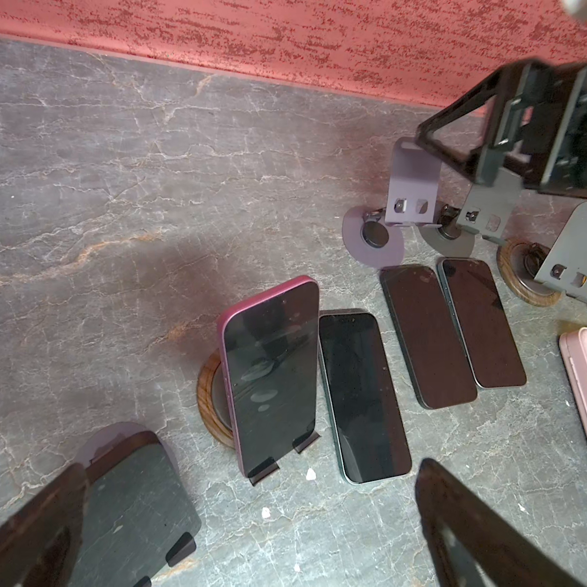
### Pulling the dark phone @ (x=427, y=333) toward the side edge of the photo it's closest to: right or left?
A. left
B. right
B. right

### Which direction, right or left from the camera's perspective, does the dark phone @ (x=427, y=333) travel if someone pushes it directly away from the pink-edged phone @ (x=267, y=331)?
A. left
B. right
B. right

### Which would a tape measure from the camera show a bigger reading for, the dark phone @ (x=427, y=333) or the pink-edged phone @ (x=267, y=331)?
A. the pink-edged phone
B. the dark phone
B. the dark phone

